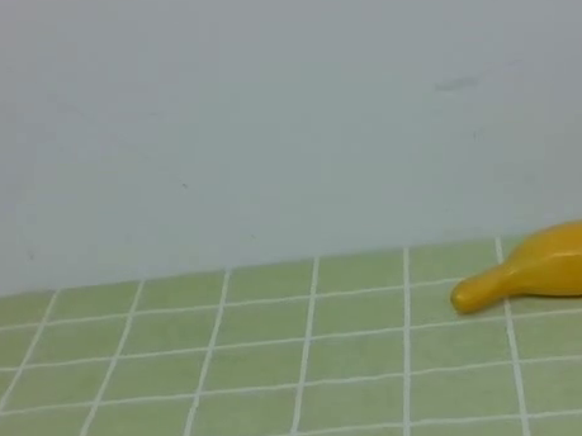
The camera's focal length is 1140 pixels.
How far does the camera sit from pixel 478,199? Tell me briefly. 0.58 m from the camera.
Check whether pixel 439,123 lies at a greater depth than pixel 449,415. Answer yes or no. Yes.
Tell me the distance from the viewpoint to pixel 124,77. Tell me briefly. It's about 0.56 m away.
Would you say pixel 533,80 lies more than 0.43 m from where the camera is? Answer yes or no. Yes.
